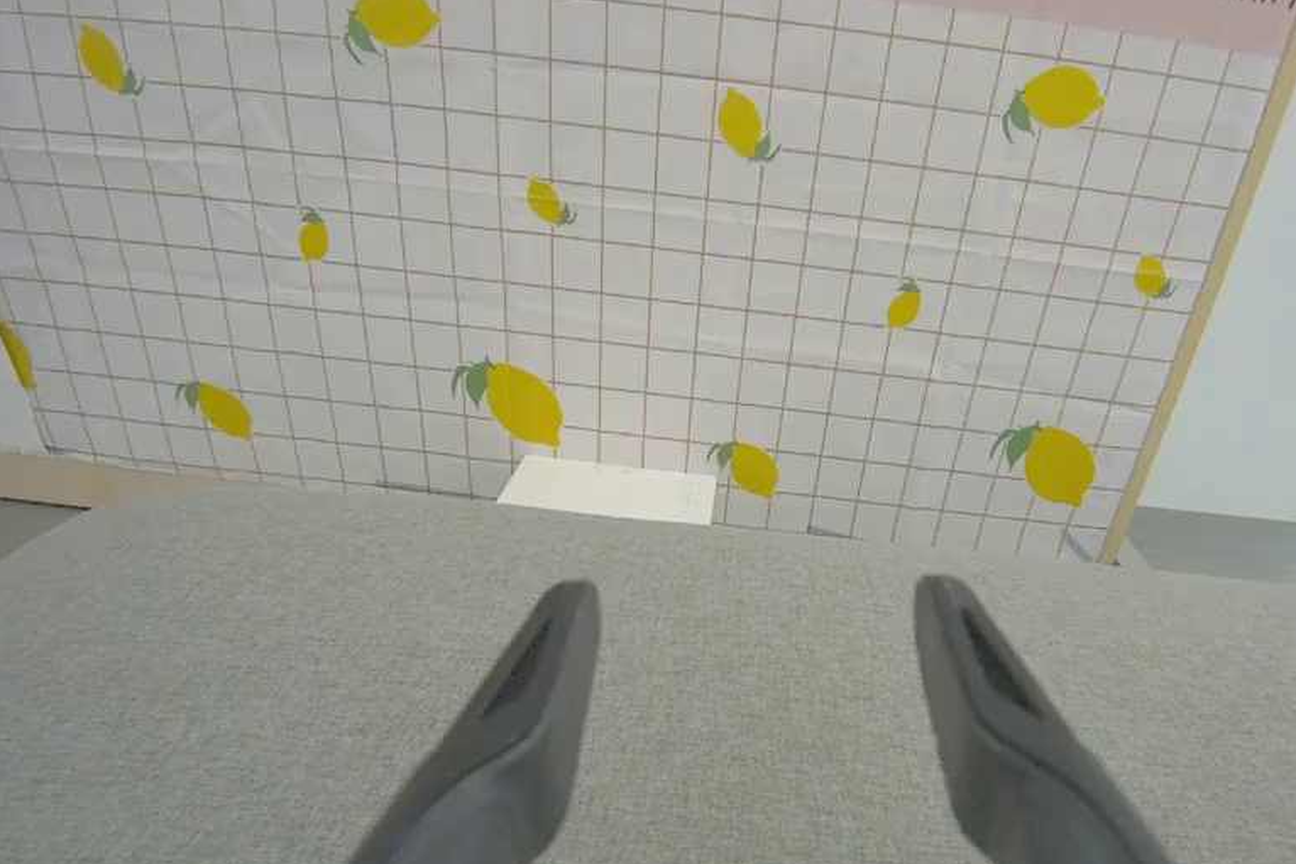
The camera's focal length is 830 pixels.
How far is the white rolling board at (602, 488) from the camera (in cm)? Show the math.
True size ≈ 22.0 cm
Opposite edges: (510, 478), (712, 502)
Size in the image = √((712 − 510)² + (502 − 478)²) = 203 px
Depth = focal length × true size ÷ size in the image = 830 × 22.0 ÷ 203 = 90.0 cm
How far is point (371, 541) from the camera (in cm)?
37.9
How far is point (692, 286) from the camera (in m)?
0.829
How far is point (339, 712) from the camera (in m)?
0.279
